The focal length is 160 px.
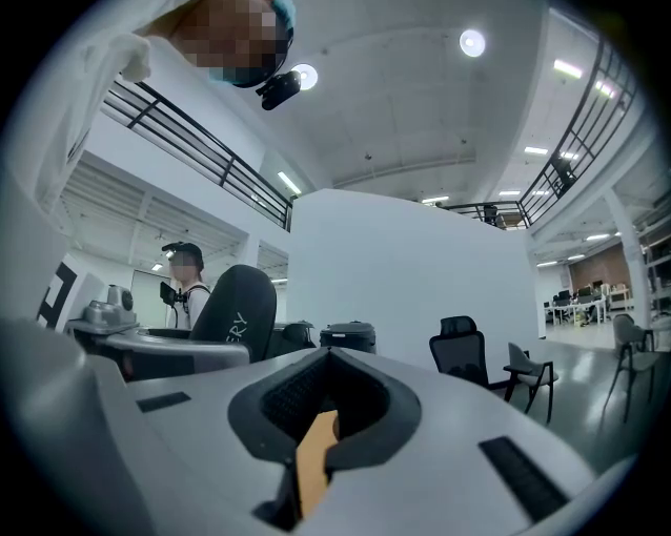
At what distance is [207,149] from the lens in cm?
148.6

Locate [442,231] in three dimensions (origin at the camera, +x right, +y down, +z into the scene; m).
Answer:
(1.442, -0.489, 1.883)

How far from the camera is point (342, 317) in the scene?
79.25 inches

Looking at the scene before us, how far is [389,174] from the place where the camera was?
160.83 inches

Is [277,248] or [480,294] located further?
[277,248]

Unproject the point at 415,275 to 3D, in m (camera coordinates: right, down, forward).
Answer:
(1.001, 0.099, 1.852)

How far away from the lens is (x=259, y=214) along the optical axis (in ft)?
7.051

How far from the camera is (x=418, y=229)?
6.559 feet

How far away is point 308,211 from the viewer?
271.7cm

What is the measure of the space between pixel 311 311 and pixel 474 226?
259.4 cm

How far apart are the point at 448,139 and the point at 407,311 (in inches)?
172.05

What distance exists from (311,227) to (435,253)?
1910mm

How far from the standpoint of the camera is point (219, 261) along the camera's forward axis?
306.3 cm

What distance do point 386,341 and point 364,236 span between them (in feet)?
4.634

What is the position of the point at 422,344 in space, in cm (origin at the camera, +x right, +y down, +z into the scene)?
(100.6, 88.8, 161.0)

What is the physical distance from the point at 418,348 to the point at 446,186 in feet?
16.682

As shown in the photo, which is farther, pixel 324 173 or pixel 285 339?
pixel 324 173

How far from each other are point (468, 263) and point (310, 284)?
2.168 m

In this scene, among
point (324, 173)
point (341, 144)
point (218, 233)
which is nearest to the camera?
point (218, 233)

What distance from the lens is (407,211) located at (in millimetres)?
2118

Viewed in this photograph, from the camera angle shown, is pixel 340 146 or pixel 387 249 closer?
pixel 387 249

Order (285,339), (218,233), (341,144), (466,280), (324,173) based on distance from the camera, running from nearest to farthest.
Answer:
(285,339)
(466,280)
(218,233)
(341,144)
(324,173)

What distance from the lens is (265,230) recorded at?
2.252m
